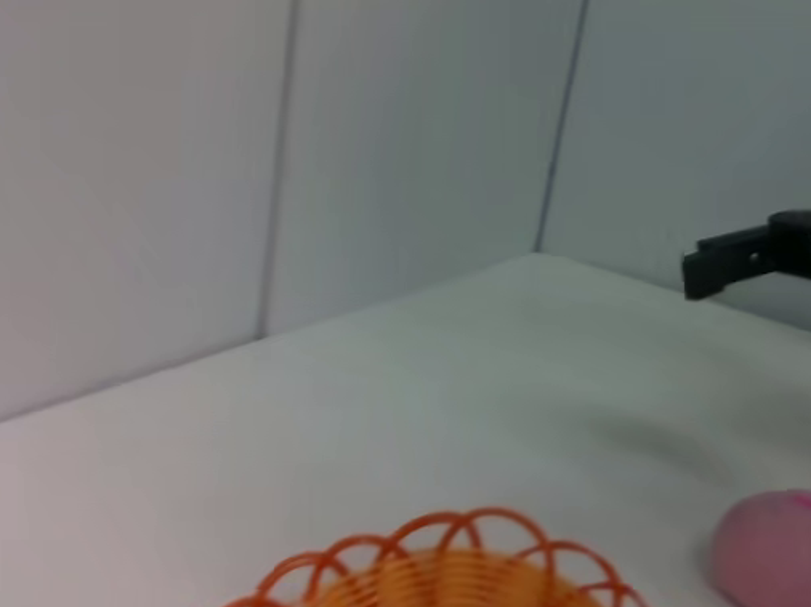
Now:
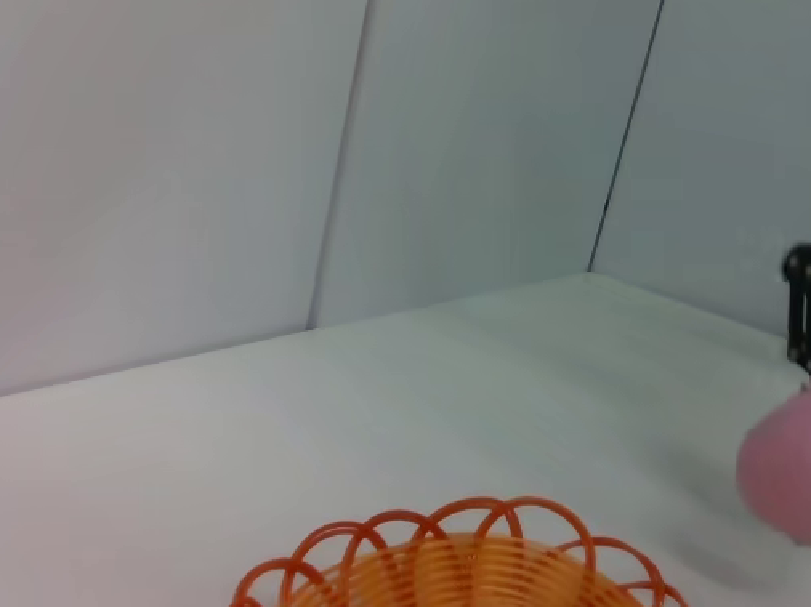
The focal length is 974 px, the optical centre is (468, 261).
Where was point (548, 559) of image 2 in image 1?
[509, 567]
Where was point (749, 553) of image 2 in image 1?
[702, 534]
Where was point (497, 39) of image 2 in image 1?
[430, 32]
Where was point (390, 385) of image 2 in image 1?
[345, 390]
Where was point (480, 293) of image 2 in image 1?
[429, 284]
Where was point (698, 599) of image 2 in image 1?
[655, 587]
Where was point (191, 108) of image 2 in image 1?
[123, 131]
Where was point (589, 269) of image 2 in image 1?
[535, 249]
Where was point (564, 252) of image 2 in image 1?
[511, 235]
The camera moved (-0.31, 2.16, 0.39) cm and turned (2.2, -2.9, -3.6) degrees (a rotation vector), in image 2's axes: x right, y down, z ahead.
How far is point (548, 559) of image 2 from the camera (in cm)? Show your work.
Same point in image 1: (509, 567)
Lens distortion: small
Corrected for the turn = (509, 567) rotated by (-2.2, 2.9, 3.6) degrees = (539, 613)
Shift in y = 613 - 559 = 54 px
Pixels from centre = 613 - 261 = 352 px
Depth = (focal length * move down - pixels from centre * move ahead) / shift = (974 * 2.16 - 352 * 0.39) / 54 = (2103.84 - 137.28) / 54 = 1966.56 / 54 = 36.4 cm
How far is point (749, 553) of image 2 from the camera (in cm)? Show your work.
Same point in image 1: (702, 534)
Lens distortion: small
Corrected for the turn = (702, 534) rotated by (-2.2, 2.9, 3.6) degrees = (739, 595)
Shift in y = 595 - 553 = 42 px
Pixels from centre = 595 - 261 = 334 px
Depth = (focal length * move down - pixels from centre * move ahead) / shift = (974 * 2.16 - 334 * 0.39) / 42 = (2103.84 - 130.26) / 42 = 1973.58 / 42 = 47.0 cm
